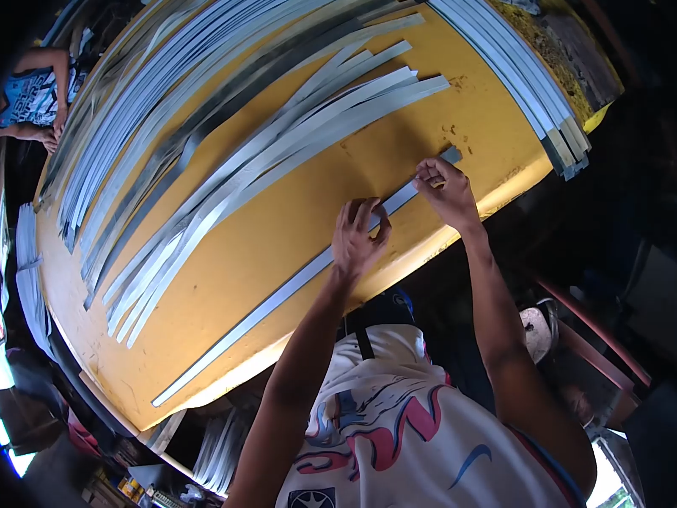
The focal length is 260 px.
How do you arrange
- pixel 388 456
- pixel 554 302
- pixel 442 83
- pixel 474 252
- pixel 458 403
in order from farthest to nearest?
1. pixel 554 302
2. pixel 442 83
3. pixel 474 252
4. pixel 458 403
5. pixel 388 456

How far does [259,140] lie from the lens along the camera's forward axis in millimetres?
441

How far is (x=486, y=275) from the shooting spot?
0.350 meters

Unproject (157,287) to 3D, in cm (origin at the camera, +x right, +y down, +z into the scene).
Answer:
(-45.4, 7.5, 53.2)

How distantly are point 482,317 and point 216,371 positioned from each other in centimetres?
62.9

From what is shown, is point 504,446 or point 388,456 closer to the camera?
point 504,446

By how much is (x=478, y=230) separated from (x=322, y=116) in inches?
12.88

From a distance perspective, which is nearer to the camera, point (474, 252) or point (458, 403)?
point (458, 403)

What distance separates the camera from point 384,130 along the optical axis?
1.422 ft

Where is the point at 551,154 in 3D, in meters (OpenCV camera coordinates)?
(0.462, -0.232, 0.399)

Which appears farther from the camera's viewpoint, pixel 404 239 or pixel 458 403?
pixel 404 239

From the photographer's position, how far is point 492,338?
0.343 meters

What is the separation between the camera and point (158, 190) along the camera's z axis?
48.6 cm

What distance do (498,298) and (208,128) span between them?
0.592m

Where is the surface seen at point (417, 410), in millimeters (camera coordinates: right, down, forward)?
(91, 184, 256)

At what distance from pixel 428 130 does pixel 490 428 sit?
47.2 centimetres

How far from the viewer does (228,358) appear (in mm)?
567

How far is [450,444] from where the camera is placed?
0.190 meters

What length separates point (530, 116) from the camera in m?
0.386

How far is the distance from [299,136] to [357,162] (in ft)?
0.384

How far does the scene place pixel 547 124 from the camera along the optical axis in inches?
14.57

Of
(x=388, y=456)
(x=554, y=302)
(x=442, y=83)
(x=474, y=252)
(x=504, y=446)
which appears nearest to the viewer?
(x=504, y=446)

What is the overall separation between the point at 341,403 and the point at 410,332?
23.9 cm
